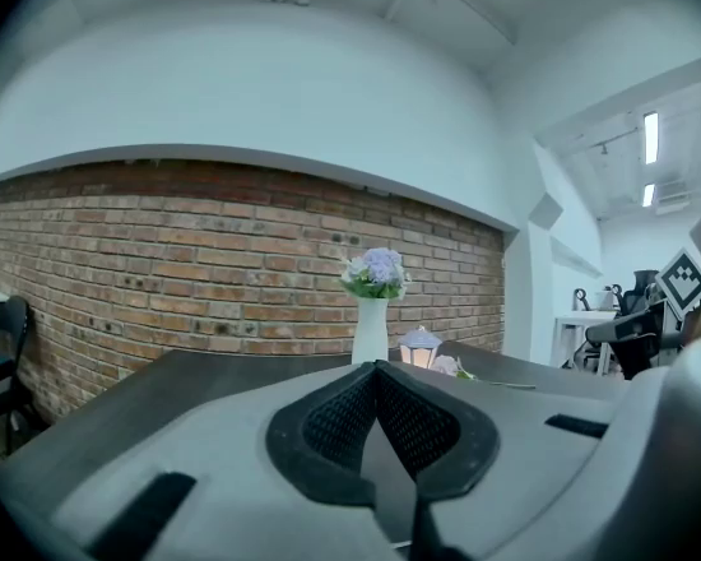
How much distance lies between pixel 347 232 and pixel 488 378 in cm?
68.8

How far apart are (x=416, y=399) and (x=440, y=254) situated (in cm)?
91.4

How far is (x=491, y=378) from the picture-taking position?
1.471ft

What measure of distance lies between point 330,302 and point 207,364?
1.476ft

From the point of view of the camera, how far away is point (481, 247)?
972 mm

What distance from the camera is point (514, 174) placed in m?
0.907

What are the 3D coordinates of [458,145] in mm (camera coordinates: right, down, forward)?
(555, -701, 780)

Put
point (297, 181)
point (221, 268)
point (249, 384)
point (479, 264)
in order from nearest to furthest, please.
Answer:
point (249, 384), point (221, 268), point (297, 181), point (479, 264)

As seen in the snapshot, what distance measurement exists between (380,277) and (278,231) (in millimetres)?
469

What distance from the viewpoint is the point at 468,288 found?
92.6 cm

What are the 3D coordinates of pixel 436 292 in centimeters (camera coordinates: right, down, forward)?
(40.4, 6.1, 85.7)

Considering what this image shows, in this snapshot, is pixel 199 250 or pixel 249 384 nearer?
pixel 249 384

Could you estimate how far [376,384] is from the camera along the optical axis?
10.3cm

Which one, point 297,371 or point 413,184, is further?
point 413,184

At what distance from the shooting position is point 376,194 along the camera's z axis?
778 mm

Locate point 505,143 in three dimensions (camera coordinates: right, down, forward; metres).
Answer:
(1.103, -0.979, 0.937)

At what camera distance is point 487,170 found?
2.792 feet

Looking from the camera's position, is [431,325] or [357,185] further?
[431,325]

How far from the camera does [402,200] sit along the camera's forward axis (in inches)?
32.11

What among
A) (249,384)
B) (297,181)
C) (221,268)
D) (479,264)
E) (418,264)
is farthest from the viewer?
(479,264)

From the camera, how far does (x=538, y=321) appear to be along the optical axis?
0.872 meters

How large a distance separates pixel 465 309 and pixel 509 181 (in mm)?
904

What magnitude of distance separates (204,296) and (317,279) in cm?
40.0
